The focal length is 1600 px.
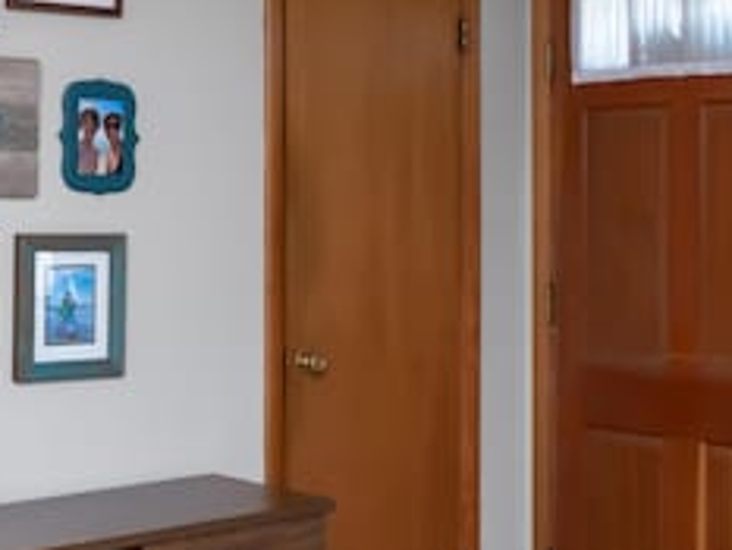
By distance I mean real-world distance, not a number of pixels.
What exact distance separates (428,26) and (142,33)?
0.89 metres

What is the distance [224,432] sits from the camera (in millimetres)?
3887

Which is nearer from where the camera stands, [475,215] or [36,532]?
[36,532]

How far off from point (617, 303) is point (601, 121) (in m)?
0.49

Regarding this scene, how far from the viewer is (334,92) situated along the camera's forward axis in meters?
4.08

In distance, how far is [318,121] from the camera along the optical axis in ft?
13.3

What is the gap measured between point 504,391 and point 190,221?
1141 millimetres

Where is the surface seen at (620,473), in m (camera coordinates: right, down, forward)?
(0.69, 0.53, 4.32)

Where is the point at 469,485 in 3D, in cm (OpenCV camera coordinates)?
(29, 58, 440)

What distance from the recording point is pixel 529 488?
14.9 ft

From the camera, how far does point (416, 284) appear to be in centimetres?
426

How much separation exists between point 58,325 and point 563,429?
1.56 metres

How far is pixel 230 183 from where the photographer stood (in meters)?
3.88

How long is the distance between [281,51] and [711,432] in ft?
4.77

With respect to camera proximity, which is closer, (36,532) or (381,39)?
(36,532)

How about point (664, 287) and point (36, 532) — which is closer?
point (36, 532)

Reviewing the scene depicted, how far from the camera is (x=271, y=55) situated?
12.9ft

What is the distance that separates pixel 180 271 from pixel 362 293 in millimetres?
562

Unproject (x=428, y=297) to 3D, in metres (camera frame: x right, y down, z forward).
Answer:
(0.17, 0.06, 4.30)

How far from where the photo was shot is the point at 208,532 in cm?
329

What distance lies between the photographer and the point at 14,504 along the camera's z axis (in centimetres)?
348
